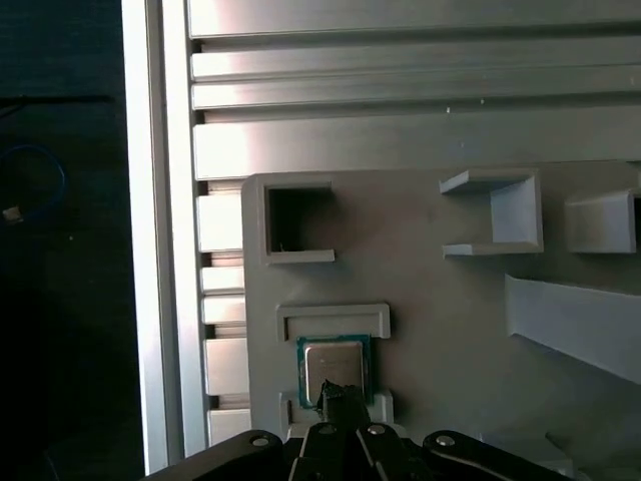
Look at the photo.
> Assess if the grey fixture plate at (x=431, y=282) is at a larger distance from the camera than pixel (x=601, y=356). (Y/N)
Y
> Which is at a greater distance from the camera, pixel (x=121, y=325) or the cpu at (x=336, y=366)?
pixel (x=121, y=325)
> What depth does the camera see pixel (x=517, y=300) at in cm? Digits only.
20.8
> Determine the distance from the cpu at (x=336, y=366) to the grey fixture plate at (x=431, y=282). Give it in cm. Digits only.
6.8
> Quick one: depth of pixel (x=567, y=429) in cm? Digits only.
21.6
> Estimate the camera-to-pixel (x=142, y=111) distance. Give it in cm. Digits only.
21.9
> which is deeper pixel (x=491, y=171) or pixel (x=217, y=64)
pixel (x=217, y=64)
